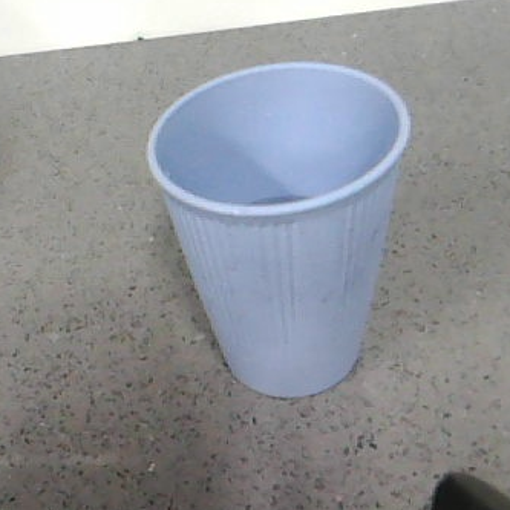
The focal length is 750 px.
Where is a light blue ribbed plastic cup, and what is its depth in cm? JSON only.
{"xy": [274, 161], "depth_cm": 28.2}
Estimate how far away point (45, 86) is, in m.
0.51
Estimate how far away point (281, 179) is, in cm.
28.8
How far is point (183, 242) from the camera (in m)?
0.25
